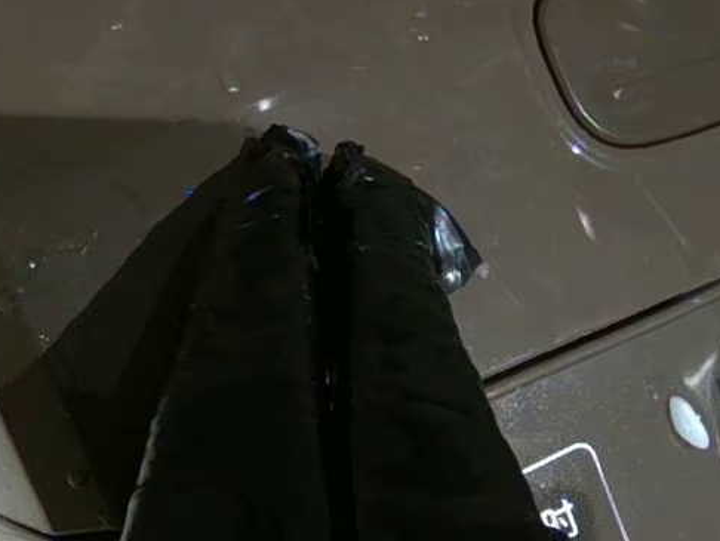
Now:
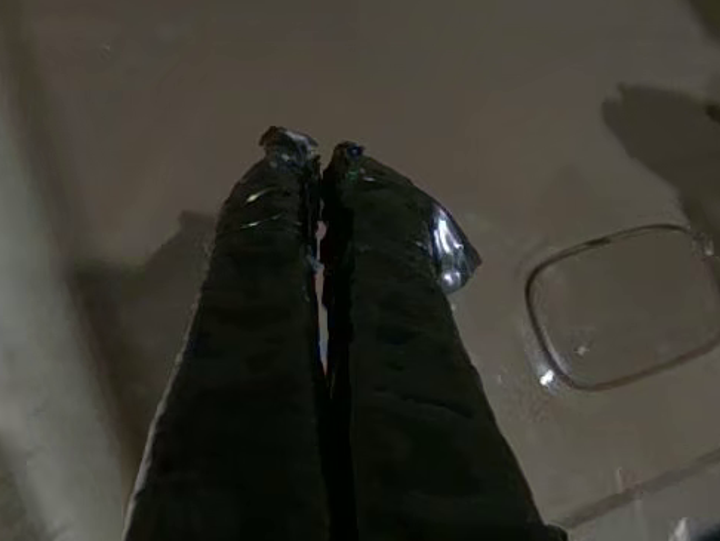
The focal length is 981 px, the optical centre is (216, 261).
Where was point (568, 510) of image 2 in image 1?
[602, 323]
